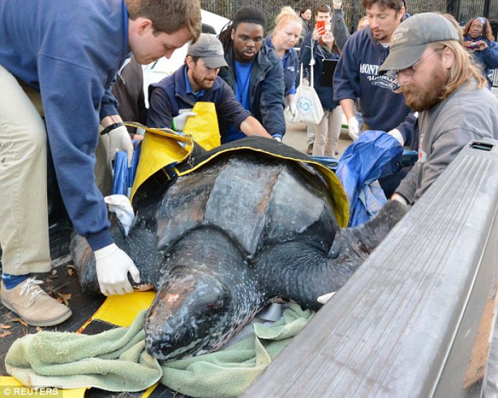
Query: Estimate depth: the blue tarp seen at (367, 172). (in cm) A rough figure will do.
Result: About 309 cm from the camera.
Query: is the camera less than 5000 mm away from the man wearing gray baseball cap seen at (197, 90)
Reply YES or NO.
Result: YES
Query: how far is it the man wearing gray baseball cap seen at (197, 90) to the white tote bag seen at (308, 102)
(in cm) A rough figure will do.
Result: Roughly 142 cm.
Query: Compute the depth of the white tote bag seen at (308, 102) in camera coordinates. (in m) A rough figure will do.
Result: 4.77 m or so.
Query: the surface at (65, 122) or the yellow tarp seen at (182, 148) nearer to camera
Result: The surface at (65, 122), I think.
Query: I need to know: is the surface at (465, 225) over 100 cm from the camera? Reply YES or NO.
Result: YES
